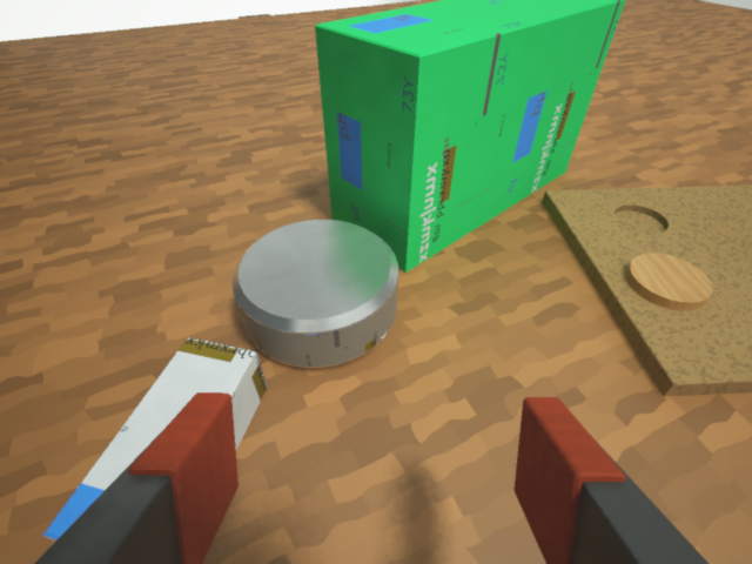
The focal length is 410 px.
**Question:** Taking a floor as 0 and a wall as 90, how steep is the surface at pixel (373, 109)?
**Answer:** 90°

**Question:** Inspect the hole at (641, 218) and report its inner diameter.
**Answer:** 34 mm

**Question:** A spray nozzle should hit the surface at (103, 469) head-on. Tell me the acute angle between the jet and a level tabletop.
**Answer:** 90°

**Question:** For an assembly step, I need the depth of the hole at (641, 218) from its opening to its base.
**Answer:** 5 mm

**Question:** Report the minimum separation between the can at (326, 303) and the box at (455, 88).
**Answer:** 14 mm

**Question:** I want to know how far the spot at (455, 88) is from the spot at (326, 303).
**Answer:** 120 mm

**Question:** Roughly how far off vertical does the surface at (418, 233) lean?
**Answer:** 0°

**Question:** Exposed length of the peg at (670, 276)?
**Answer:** 6 mm

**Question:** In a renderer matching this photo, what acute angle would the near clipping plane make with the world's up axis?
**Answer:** 44°

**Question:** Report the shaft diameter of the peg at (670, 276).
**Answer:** 41 mm

